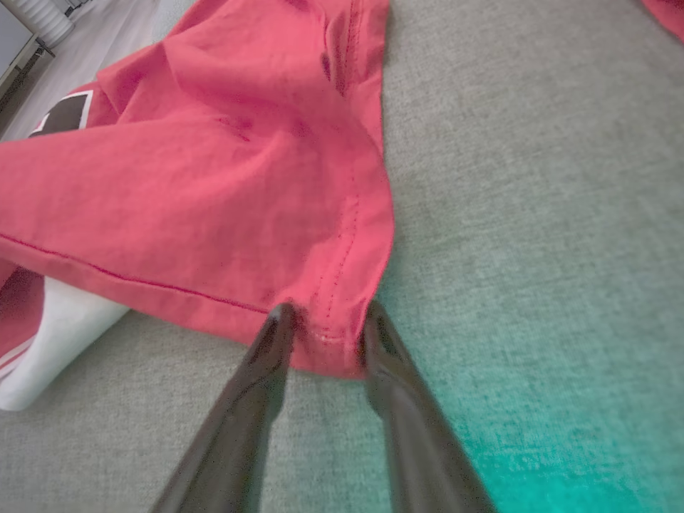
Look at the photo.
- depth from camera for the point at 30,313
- ~14.6cm
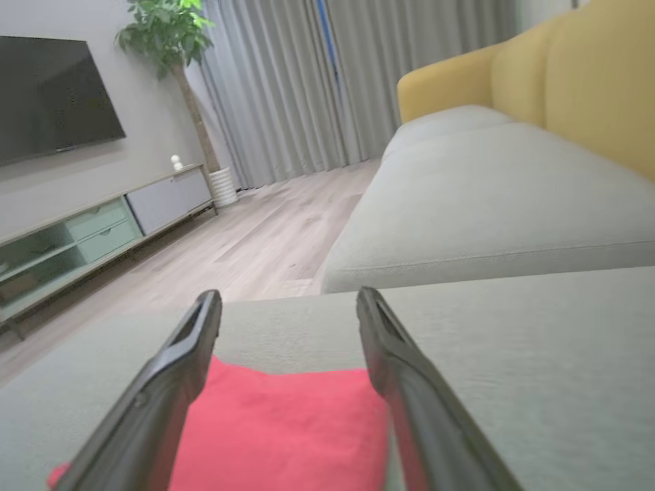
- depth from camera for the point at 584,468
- ~17.4cm
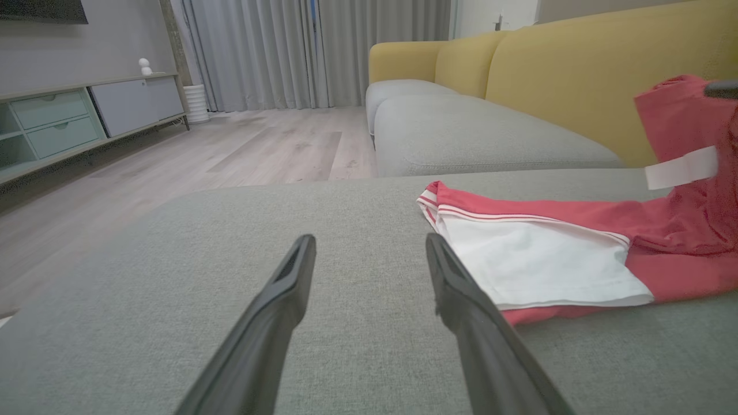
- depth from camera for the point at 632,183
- ~39.9cm
